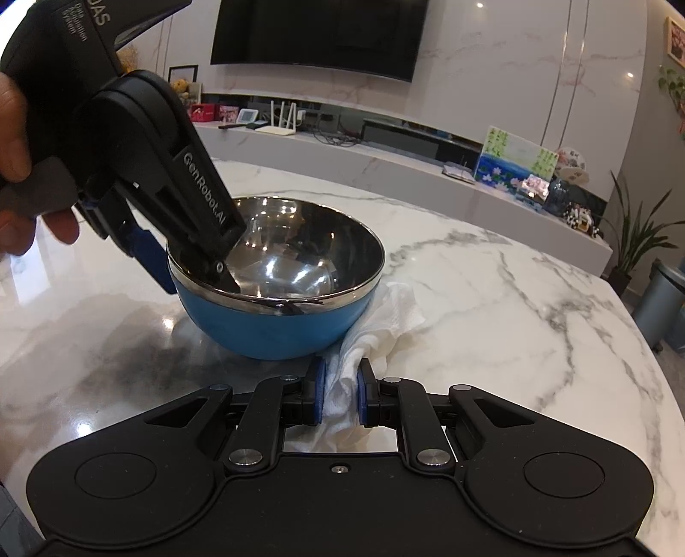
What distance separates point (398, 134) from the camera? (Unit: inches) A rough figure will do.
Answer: 59 in.
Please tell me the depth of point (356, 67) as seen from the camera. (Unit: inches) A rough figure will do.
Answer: 51 in.
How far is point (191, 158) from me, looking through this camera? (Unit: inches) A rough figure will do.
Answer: 4 in.
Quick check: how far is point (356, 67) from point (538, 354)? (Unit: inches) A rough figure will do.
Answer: 61 in.
